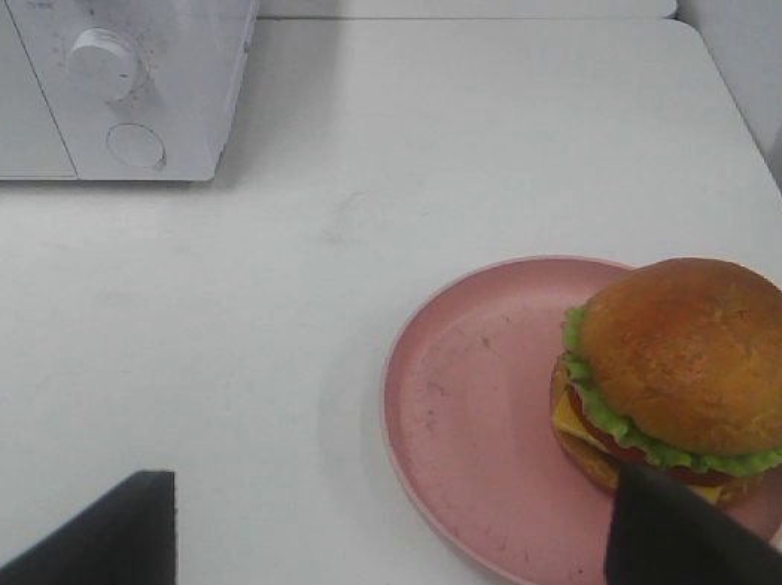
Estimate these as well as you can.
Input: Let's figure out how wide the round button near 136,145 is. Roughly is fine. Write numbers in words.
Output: Four centimetres
